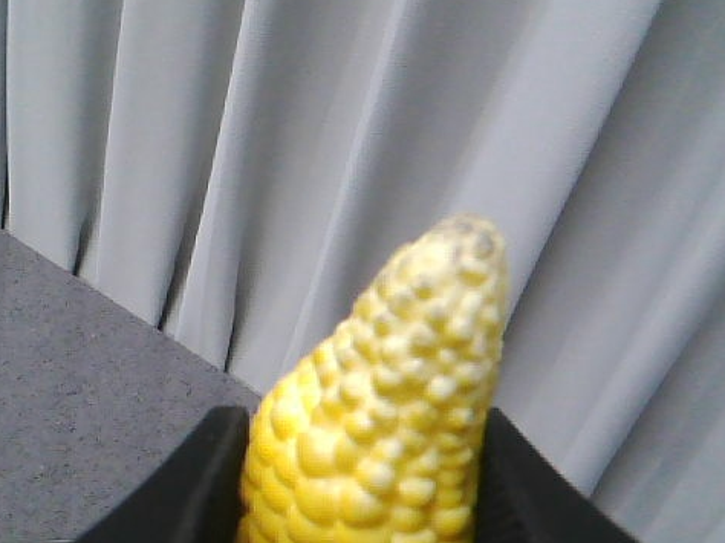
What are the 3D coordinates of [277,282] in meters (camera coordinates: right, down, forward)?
(-0.085, 0.010, 0.762)

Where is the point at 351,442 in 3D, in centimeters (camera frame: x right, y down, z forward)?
(-0.1, 2.2, 9.9)

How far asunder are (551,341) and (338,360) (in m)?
0.569

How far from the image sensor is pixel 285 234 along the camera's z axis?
735 millimetres

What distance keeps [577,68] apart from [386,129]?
0.151 meters

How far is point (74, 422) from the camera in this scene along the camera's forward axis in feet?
2.285

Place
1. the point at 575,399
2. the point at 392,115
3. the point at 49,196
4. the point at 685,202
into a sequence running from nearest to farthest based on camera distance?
the point at 685,202, the point at 392,115, the point at 575,399, the point at 49,196

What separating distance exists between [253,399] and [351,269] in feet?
0.642

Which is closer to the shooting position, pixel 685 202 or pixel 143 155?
pixel 685 202

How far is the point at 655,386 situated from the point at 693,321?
0.197 feet

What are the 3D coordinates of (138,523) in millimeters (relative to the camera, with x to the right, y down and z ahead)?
(-25, 28, 84)

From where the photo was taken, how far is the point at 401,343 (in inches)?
3.85

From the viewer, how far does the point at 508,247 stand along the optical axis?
56.4 cm

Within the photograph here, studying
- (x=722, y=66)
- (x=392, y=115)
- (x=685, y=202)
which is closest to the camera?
(x=722, y=66)

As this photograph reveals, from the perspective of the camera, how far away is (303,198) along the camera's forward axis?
2.329ft

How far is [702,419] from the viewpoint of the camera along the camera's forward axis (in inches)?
24.17

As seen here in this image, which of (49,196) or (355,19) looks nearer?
(355,19)

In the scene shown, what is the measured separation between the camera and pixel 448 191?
0.620m

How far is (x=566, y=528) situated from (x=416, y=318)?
30 mm

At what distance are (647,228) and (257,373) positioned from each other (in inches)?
16.51

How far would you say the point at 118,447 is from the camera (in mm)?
687

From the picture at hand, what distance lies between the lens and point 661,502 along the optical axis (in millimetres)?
649

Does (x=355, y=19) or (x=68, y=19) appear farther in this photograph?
(x=68, y=19)
